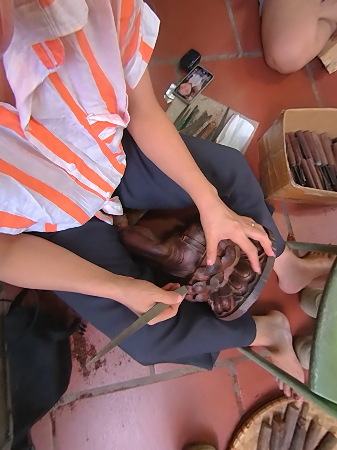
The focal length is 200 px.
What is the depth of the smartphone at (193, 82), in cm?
71.6
